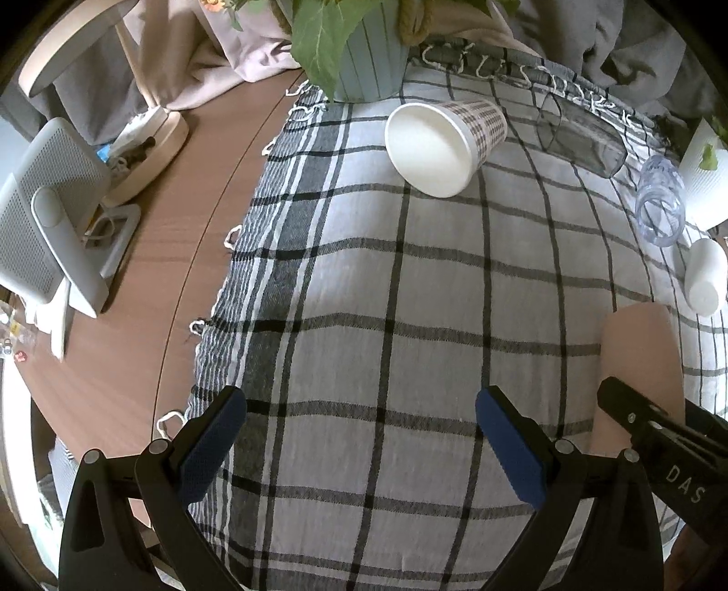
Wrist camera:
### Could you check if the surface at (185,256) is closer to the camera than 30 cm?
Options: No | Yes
Yes

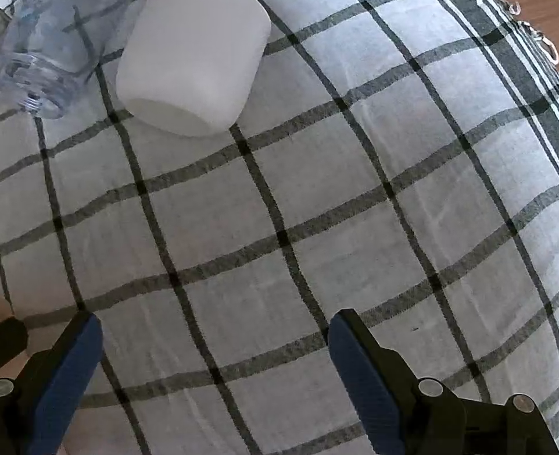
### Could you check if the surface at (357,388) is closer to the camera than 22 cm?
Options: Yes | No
Yes

